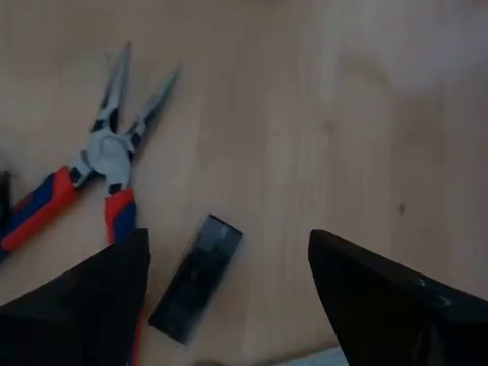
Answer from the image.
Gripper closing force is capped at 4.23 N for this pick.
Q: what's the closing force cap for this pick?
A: 4.23 N
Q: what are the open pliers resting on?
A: A light wooden surface
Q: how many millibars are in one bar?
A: One bar is 1000 millibars.
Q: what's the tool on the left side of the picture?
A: It's a pair of needle-nose pliers.
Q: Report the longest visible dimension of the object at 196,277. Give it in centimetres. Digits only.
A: 6.5
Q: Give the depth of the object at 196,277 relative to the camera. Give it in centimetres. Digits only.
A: 17.2
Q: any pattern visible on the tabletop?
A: Faint wood grain
